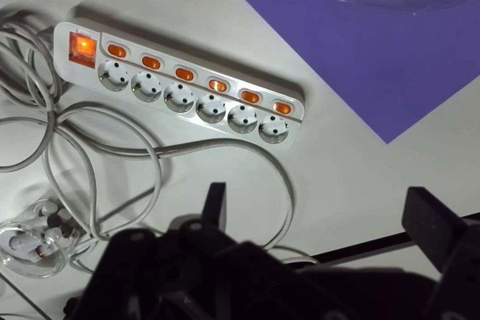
1. Depth of the purple sheet near (371, 84) from the viewer?
Roughly 43.2 cm
2. Teleop here, how wide is the bigger red switch near (82, 49) so I can set the jaws?
Roughly 3.1 cm
3. How long does the adapter near (165, 77) measure from end to end?
Roughly 31.3 cm
4. Tell me if the adapter near (165, 77) is wider than 3.3 cm. Return a boolean.
True
